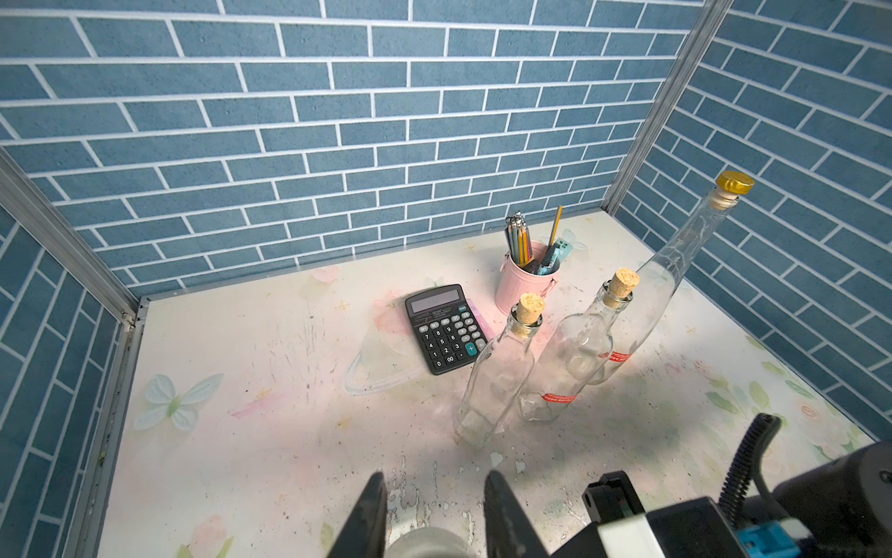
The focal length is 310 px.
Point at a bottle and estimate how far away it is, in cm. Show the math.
Position in the image: (503, 365)
Endpoints: (479, 356), (524, 381)
Size in the image = sqrt((524 - 479)^2 + (381 - 356)^2) = 51 px
True size ≈ 5.2 cm
Distance = focal length * true size / size in the image = 310 * 5.2 / 51 = 31.6 cm
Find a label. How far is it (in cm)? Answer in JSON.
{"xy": [553, 398], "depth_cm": 42.4}
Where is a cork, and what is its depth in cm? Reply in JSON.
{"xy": [531, 305], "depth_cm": 27.6}
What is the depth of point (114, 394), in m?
0.492
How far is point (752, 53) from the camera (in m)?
0.591
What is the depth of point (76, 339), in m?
0.486
